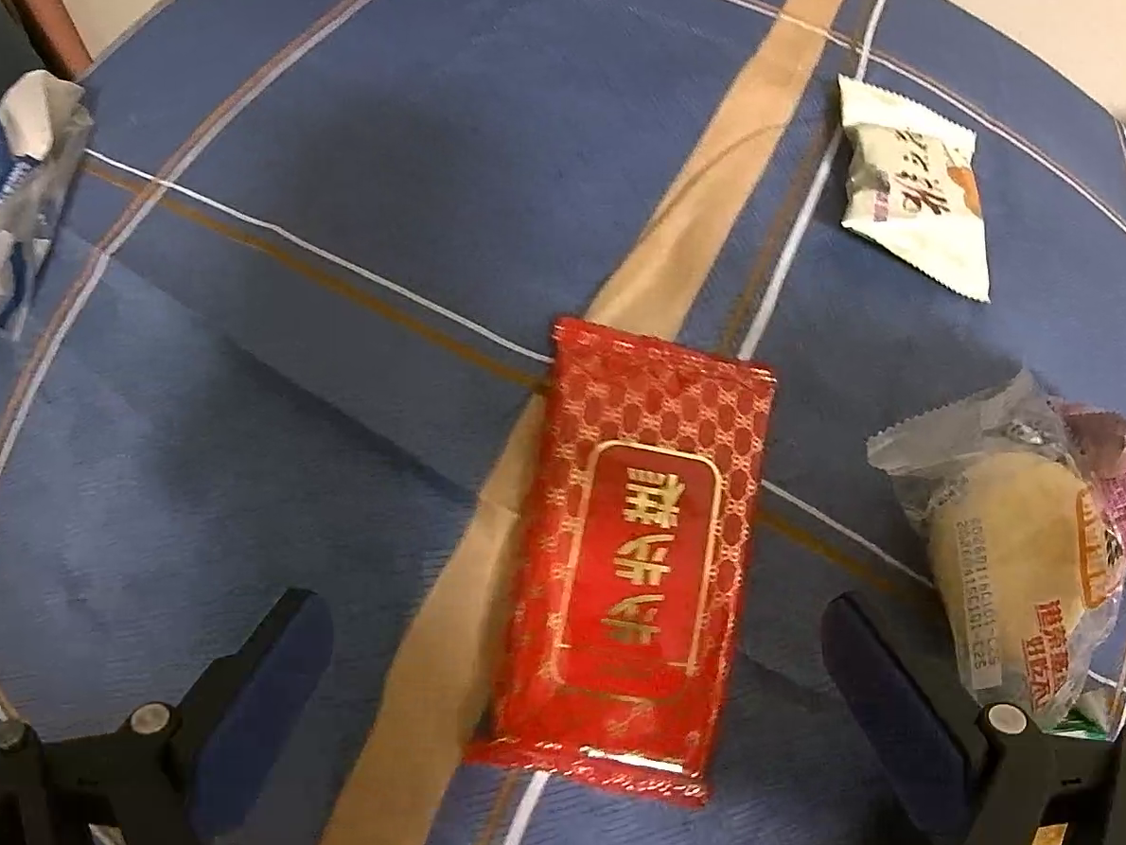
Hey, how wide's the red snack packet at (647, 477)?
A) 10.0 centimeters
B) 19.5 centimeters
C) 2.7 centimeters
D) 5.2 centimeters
D
